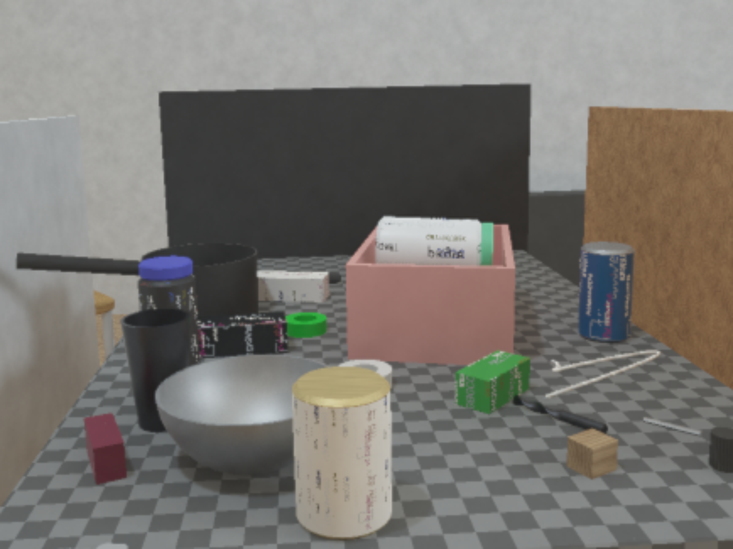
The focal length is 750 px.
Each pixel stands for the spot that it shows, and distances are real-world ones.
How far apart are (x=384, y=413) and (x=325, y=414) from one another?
4.6 centimetres

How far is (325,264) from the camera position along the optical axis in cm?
146.4

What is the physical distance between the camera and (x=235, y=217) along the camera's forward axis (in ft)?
4.91

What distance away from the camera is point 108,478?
2.134ft

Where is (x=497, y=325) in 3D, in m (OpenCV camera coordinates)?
(0.155, 0.059, 0.901)

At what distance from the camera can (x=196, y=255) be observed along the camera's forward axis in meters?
1.19

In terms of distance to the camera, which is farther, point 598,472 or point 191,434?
point 598,472

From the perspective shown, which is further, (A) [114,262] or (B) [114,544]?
(A) [114,262]

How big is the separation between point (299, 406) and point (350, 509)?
8.3cm

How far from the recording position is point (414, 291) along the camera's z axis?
907 millimetres

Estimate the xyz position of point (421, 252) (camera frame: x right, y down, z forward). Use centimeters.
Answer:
(7.0, -2.8, 95.3)

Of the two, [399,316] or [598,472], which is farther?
[399,316]

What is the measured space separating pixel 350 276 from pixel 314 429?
384 millimetres

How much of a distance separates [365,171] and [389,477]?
99.0cm

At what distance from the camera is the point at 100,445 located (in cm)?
64.5

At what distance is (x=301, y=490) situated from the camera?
0.57m

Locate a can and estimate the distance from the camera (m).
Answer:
(342, 451), 0.545 m

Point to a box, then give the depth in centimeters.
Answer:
(492, 380), 77.3 centimeters

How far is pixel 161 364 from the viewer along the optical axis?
0.72 meters

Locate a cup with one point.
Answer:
(154, 357)
